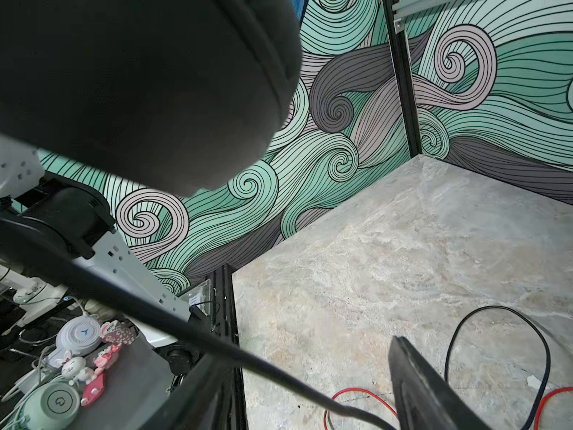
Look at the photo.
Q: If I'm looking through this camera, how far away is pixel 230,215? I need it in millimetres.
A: Approx. 753 millimetres.
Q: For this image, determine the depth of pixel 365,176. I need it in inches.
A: Approx. 31.9 inches.
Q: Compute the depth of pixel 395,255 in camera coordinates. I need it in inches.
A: Approx. 20.7 inches.
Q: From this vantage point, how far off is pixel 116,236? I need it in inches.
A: Approx. 14.9 inches.
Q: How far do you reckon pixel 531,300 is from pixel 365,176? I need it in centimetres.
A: Approx. 54.1 centimetres.
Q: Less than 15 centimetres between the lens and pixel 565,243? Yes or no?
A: No.
